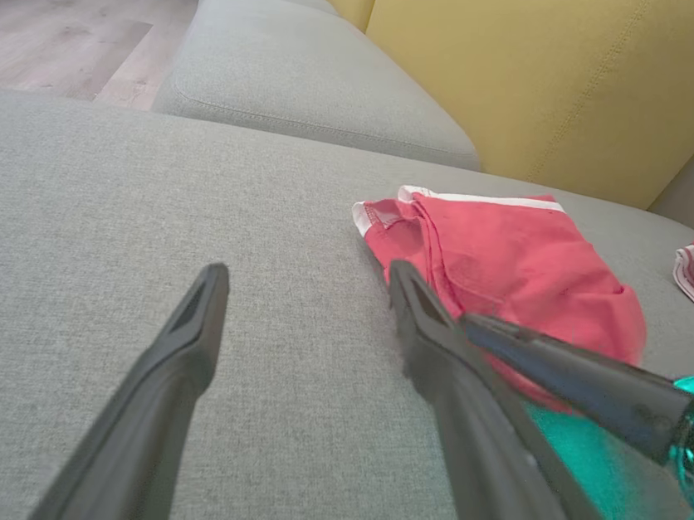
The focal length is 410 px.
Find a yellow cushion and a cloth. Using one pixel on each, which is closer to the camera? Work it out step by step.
Yellow cushion: pixel (577, 50), depth ≈ 59.7 cm
Cloth: pixel (503, 257), depth ≈ 23.8 cm
Compare the depths: 23.8 < 59.7
Closer to the camera: cloth
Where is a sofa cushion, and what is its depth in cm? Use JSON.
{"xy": [278, 70], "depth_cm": 67.1}
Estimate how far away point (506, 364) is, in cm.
20.0
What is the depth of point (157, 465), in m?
0.061
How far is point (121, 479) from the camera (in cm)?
5.4
